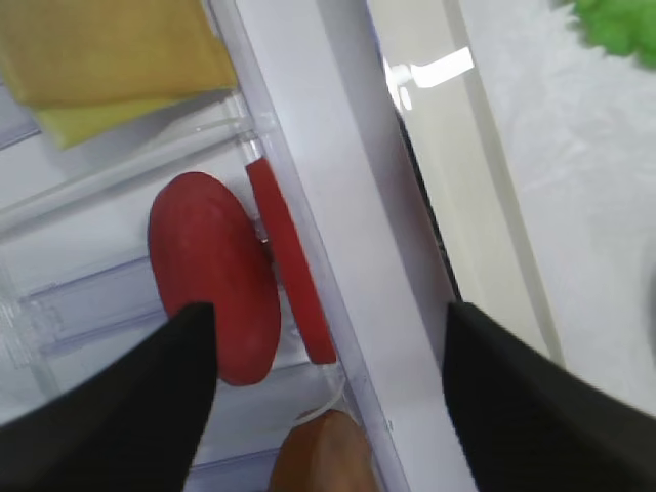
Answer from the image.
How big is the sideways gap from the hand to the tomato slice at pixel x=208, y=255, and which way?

It's 4.4 cm to the left.

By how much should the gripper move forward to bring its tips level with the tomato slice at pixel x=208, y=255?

6.1 cm more.

